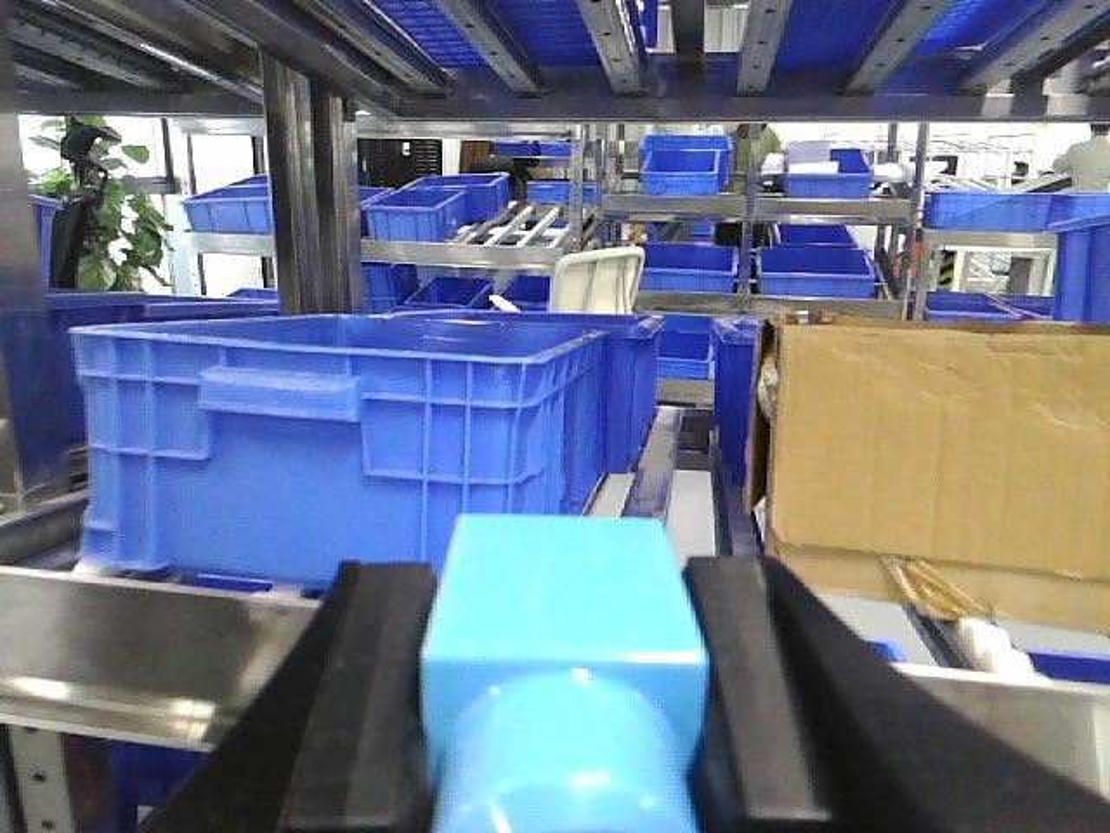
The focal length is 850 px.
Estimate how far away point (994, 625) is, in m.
0.56
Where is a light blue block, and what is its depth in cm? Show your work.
Location: (564, 667)
Opposite edges: (422, 674), (706, 674)
Size in pixels = 706 - 422 = 284 px
Real size ~ 3.0 cm
Distance from the camera = focal length * real size / size in pixels = 850 * 3.0 / 284 = 9.0 cm
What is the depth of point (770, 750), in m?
0.08
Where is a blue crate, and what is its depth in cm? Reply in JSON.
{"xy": [413, 424], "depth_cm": 51.2}
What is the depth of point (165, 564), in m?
0.57
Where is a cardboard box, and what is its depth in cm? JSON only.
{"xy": [942, 443], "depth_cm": 55.6}
